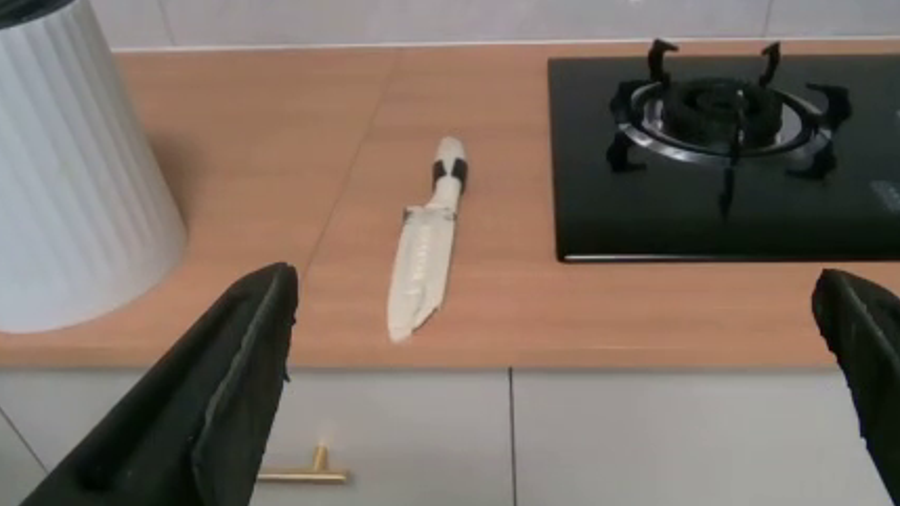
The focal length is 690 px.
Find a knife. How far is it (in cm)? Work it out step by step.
Position in the image: (426, 242)
Endpoints: (400, 235), (452, 244)
Size in pixels = sqrt((452 - 400)^2 + (244 - 235)^2) = 53 px
Real size ≈ 4.3 cm
Distance = focal length * real size / size in pixels = 690 * 4.3 / 53 = 56.0 cm
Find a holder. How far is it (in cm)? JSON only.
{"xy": [13, 148], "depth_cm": 40.7}
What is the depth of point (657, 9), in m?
0.885
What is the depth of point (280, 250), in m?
0.551
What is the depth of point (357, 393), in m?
0.494
